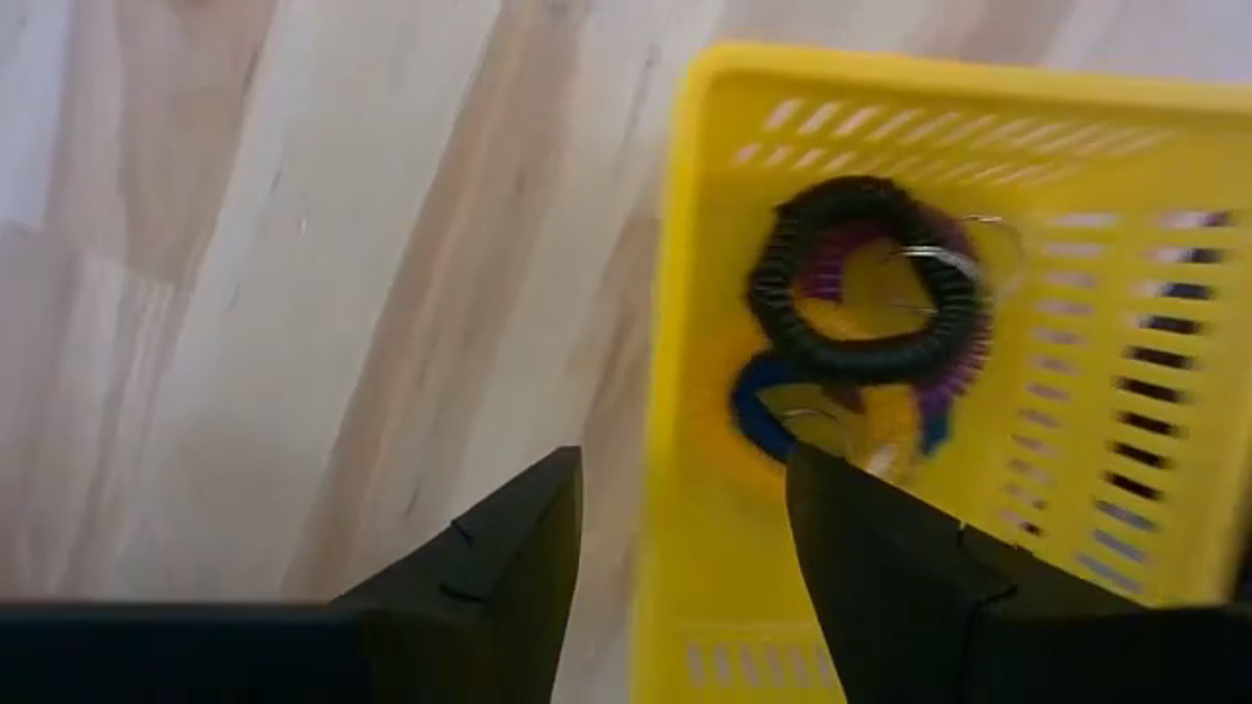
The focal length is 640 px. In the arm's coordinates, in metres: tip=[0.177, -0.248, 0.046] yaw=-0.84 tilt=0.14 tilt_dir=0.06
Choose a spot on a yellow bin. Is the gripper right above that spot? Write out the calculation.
Yellow bin: at (1088, 466)
Going straight down, the gripper lands at: (651, 377)
Error right in the image ~ 0.098 m
Error up in the image ~ -0.015 m
Image right, in the arm's axes = (cos(yaw), sin(yaw)) = (cos(-0.84), sin(-0.84)) = (0.667, -0.745)
Image up, in the arm's axes = (-sin(yaw), cos(yaw)) = (0.745, 0.667)
Move = error right * image right + error up * image up = 0.098 * (0.667, -0.745) + (-0.015) * (0.745, 0.667) = (0.054, -0.083) m
Target = tip + move = (0.177, -0.248) + (0.054, -0.083) = (0.231, -0.331) m
Distance to move = sqrt(0.054**2 + (-0.083)**2) = 0.099 m
Lined up (within 0.02 m)? 0.099 >= 0.02, so no
